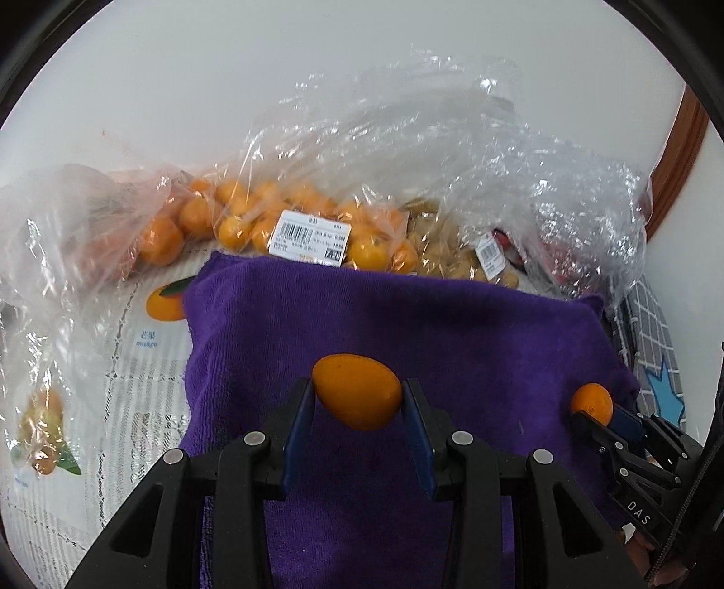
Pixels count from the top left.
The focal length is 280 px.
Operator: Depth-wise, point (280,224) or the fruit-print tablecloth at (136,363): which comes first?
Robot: fruit-print tablecloth at (136,363)
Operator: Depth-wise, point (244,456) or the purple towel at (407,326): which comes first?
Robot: point (244,456)
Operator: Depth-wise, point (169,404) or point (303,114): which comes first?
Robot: point (169,404)
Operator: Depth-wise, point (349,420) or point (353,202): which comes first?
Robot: point (349,420)
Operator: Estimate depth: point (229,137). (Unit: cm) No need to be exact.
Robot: 20
